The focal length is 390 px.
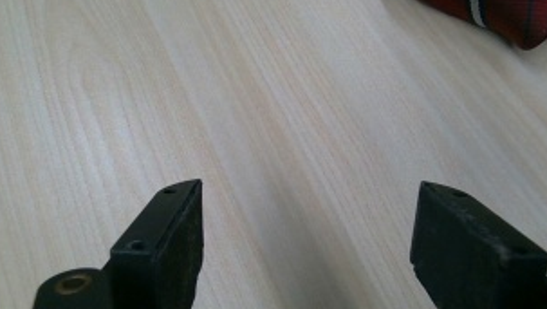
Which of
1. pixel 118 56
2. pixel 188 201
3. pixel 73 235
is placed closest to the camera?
pixel 188 201

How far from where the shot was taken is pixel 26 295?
0.15 meters

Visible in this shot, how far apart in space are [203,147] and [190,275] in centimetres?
7.9

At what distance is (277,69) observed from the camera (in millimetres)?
167

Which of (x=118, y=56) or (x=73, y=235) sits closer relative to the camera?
(x=73, y=235)

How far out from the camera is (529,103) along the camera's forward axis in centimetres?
15.4

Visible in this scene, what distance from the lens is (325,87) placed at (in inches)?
6.42

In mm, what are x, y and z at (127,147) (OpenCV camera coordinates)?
(-61, -3, 163)

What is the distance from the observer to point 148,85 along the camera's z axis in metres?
0.17

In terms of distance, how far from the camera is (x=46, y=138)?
6.61 inches

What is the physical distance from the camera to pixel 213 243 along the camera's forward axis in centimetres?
14.9

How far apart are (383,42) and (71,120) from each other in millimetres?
137

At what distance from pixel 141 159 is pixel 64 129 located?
39 mm

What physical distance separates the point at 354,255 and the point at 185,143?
0.08 meters

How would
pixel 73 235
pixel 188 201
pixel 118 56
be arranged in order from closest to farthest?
1. pixel 188 201
2. pixel 73 235
3. pixel 118 56

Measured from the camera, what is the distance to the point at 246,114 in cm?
16.3

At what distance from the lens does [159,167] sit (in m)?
0.16

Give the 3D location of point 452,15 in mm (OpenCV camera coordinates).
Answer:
(74, -57, 166)

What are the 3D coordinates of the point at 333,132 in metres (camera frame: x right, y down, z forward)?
(0.024, -0.008, 0.157)

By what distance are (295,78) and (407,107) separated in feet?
0.15

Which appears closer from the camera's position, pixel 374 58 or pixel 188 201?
pixel 188 201

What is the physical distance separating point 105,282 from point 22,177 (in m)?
0.13

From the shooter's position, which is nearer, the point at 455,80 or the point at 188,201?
the point at 188,201
